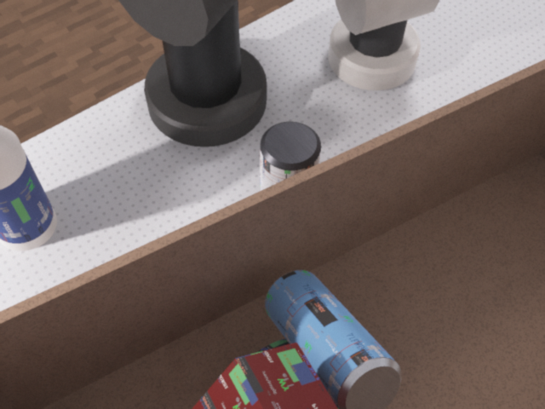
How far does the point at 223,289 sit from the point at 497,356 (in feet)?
0.847

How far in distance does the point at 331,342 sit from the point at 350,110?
1.162 ft

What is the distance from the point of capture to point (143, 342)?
58.3cm

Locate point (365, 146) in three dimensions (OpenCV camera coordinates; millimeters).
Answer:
(74, -46, 528)

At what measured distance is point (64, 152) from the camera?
73.4 centimetres

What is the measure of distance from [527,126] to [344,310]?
0.285 metres

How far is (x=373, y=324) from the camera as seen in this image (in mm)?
626

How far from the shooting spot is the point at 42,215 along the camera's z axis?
0.645 meters

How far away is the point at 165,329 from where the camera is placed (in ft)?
1.923

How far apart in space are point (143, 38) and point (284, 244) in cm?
134.4

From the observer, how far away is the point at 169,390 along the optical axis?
0.590 m

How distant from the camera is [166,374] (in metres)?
0.598

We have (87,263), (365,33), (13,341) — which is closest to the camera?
(13,341)

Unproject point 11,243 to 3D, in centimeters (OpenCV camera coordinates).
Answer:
(-25.5, 3.8, 65.4)

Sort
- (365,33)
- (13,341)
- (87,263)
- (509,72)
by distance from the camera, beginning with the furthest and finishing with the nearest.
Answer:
(509,72), (365,33), (87,263), (13,341)

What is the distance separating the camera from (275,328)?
0.623m

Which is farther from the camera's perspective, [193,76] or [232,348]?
[193,76]

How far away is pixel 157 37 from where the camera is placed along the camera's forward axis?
0.629 m

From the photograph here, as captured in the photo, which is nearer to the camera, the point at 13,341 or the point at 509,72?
the point at 13,341

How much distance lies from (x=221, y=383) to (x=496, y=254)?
35.1 centimetres

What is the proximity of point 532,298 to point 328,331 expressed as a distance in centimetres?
25.4

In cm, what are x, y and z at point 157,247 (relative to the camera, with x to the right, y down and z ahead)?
(-8.2, 3.1, 47.7)
